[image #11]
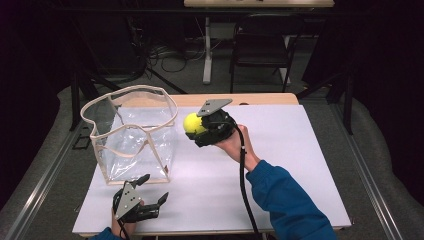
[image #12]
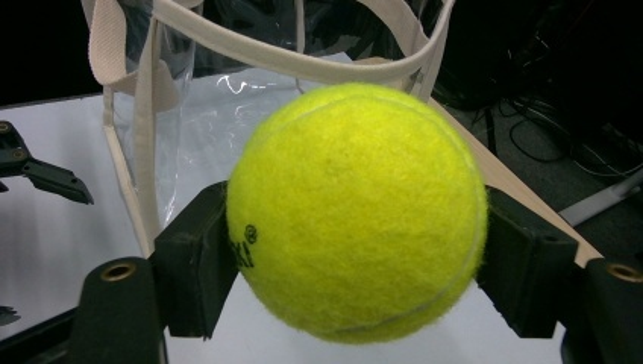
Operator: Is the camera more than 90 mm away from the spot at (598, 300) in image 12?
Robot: No
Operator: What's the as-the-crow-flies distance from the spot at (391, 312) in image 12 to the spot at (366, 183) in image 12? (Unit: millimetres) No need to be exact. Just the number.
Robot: 27
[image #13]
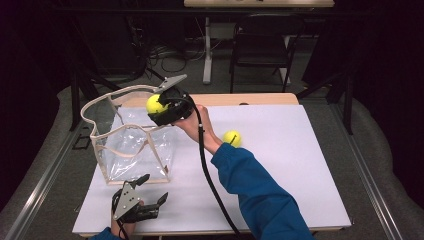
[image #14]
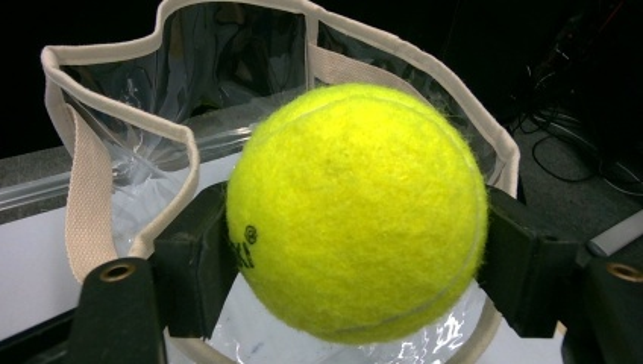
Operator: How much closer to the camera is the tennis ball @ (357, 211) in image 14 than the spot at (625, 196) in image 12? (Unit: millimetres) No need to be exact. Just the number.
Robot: 1236
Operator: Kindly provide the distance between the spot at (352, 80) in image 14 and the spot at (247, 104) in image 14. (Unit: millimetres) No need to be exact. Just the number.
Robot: 120
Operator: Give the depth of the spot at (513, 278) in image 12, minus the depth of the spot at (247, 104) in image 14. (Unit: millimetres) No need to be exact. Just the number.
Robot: -261
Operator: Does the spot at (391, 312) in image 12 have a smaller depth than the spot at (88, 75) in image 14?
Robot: Yes
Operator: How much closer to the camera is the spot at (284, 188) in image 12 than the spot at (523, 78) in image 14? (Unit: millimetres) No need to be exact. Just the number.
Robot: 1375
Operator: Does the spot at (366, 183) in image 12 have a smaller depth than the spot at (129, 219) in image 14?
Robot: Yes
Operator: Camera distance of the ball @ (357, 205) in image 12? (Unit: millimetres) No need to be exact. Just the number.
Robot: 63
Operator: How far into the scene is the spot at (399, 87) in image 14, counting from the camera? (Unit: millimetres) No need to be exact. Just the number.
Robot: 256
